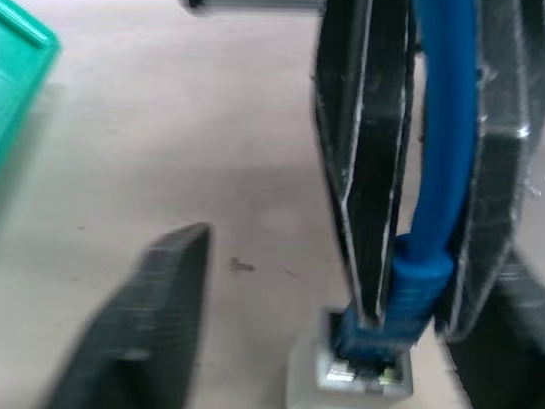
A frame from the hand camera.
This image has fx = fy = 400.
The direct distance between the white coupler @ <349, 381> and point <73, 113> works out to 178 millimeters.
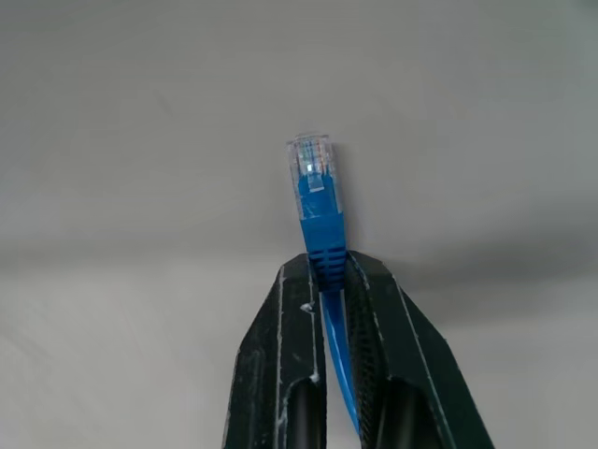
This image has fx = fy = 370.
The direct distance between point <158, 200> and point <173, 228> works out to 9 millimeters.
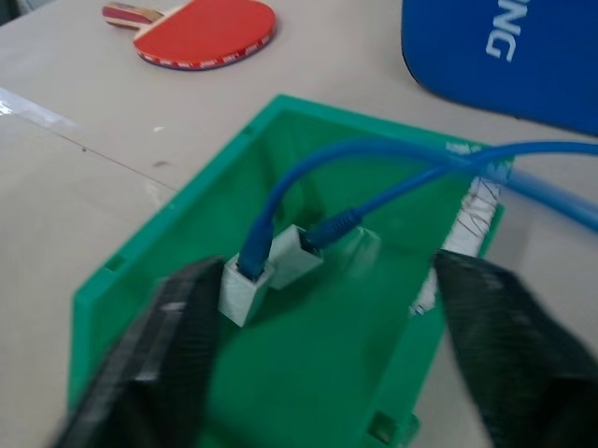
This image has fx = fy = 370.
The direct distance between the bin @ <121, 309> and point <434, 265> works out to 118 millimeters.
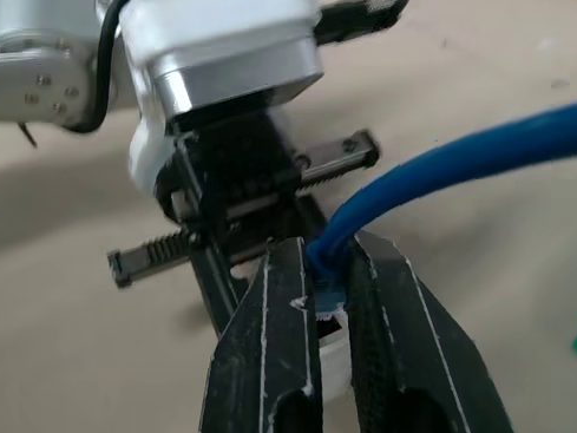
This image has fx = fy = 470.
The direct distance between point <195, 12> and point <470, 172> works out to 80 millimeters.
